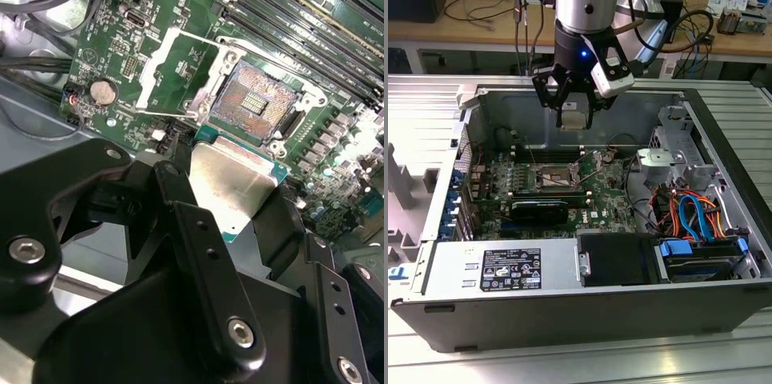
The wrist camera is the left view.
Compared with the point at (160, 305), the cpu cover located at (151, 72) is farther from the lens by 14 cm.
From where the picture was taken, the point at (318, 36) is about 23 cm away.
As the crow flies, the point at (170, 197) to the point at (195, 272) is 3 cm.
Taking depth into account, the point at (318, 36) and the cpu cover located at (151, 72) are 13 cm apart.
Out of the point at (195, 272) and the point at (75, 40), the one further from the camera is the point at (75, 40).
